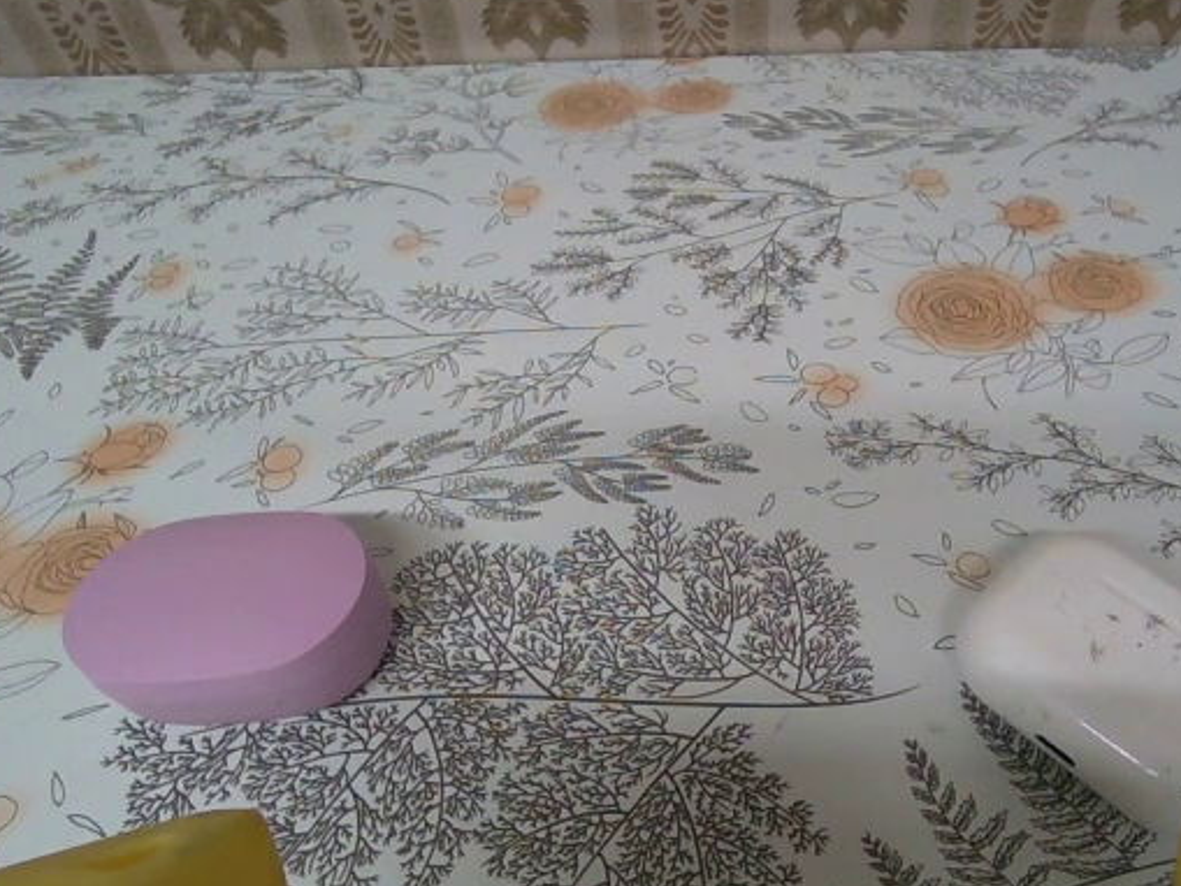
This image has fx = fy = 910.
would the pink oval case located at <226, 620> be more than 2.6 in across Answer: No.
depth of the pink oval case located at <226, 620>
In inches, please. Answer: 6.8 in.
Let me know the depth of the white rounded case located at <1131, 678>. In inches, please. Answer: 6.5 in.
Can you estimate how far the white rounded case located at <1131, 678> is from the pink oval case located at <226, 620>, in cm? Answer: 17.1 cm.
